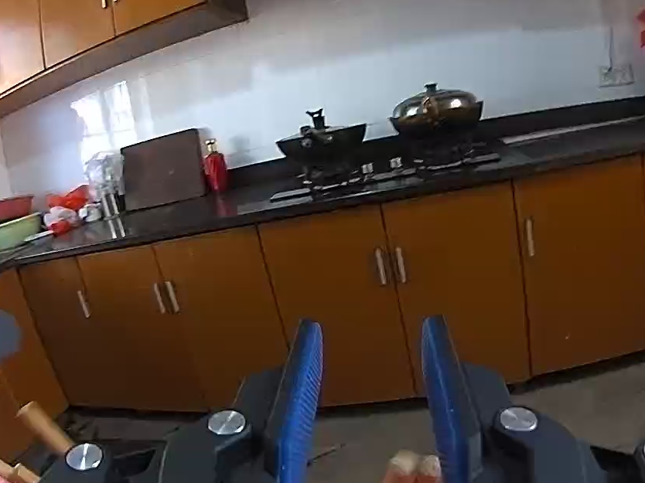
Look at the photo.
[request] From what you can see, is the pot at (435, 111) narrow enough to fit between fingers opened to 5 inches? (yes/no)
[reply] no
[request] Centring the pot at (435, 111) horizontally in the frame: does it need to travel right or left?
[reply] left
